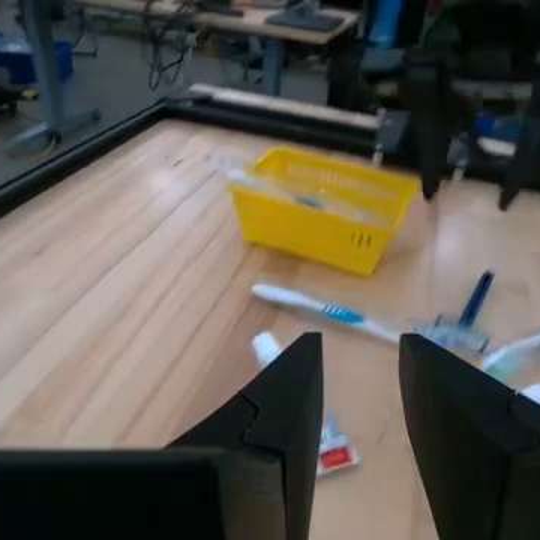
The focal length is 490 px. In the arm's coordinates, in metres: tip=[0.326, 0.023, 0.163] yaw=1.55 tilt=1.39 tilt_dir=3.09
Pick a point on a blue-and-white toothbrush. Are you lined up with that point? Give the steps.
Blue-and-white toothbrush: at (276, 294)
Where the gripper would land if it went straight down: below the image
Offset right in the image: about -0.025 m
Offset up in the image: about 0.233 m
Image right, in the arm's axes = (cos(yaw), sin(yaw)) = (cos(1.55), sin(1.55)) = (0.021, 1.000)
Image up, in the arm's axes = (-sin(yaw), cos(yaw)) = (-1.000, 0.021)
Move = offset right * image right + offset up * image up = -0.025 * (0.021, 1.000) + 0.233 * (-1.000, 0.021) = (-0.234, -0.020) m
New position = tip + move = (0.326, 0.023) + (-0.234, -0.020) = (0.092, 0.003) m
Length of the move = sqrt((-0.234)^2 + (-0.020)^2) = 0.235 m
Lined up (within 0.02 m)? 0.235 >= 0.02, so no
